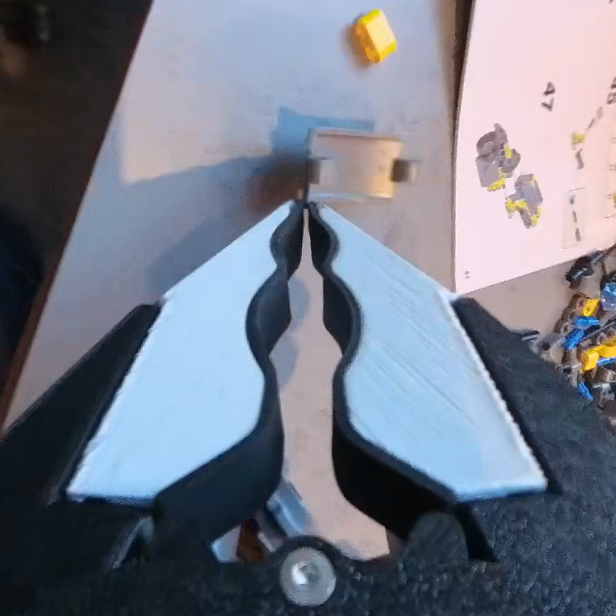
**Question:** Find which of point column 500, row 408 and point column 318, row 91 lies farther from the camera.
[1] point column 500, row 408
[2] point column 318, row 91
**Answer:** [2] point column 318, row 91

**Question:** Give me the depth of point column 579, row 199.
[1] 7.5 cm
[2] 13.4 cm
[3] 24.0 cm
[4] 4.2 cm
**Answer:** [3] 24.0 cm

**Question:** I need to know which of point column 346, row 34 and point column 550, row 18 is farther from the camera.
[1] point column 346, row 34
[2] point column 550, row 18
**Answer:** [2] point column 550, row 18

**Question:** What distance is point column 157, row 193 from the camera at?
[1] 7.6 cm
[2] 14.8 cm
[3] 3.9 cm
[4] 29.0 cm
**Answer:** [2] 14.8 cm

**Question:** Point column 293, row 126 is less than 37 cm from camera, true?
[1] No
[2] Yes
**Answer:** [2] Yes

